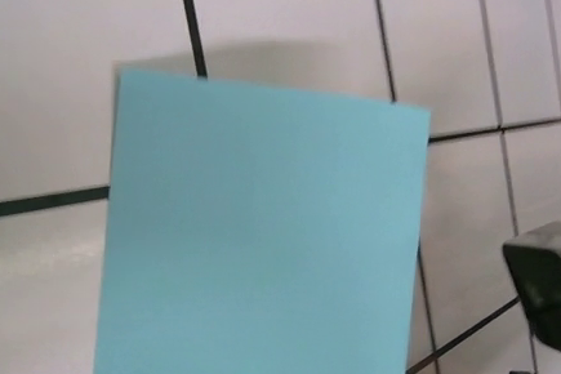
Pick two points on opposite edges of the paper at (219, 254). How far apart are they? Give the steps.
Actual size ≈ 9.2 cm
Opposite edges: (106, 245), (414, 270)
Size in pixels = √((414 − 106)² + (270 − 245)²) = 309 px
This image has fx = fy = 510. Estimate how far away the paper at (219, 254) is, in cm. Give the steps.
Depth = focal length × actual size / size in pixels = 510 × 9.2 / 309 = 15.2 cm
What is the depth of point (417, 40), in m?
0.246
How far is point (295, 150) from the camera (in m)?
0.155
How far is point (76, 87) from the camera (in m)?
0.137
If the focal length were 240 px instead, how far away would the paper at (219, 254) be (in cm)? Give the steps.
Depth = focal length × actual size / size in pixels = 240 × 9.2 / 309 = 7.1 cm
